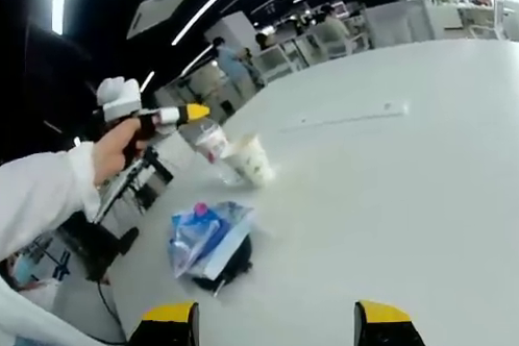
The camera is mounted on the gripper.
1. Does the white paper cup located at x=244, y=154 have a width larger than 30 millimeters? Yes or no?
yes
